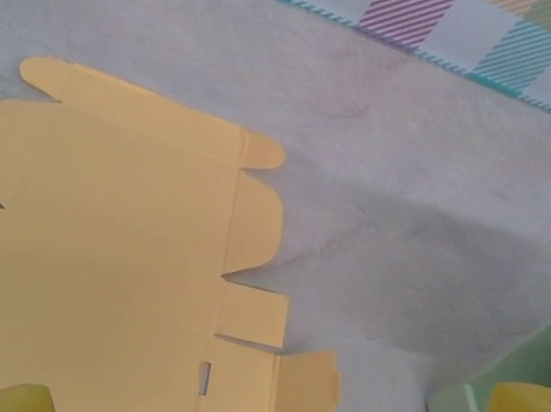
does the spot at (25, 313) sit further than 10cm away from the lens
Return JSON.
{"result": true}

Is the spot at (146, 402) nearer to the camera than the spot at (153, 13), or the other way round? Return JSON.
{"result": "spot at (146, 402)"}

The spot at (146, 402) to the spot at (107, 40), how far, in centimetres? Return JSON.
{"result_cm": 29.1}

